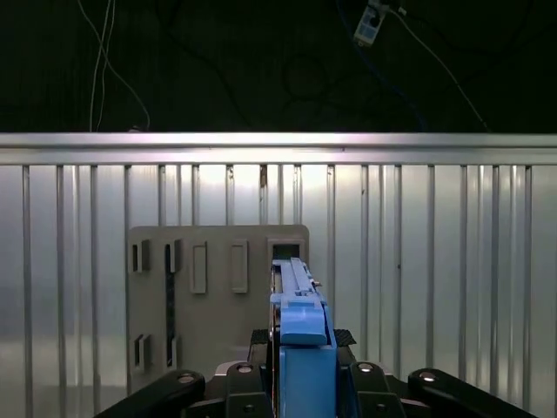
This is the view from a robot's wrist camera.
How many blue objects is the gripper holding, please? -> One.
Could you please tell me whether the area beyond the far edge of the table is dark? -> Yes, it is dark.
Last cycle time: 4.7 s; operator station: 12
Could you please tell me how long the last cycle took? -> 4.7 s
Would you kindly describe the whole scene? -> A black gripper holds a blue part above a ribbed, silvery metal surface. A flat grey plate with raised slots lies on the surface, partly behind the blue part. Beyond the far edge it is dark, with a few thin cables and a small whitish box visible.
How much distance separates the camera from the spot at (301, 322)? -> approximately 5 in
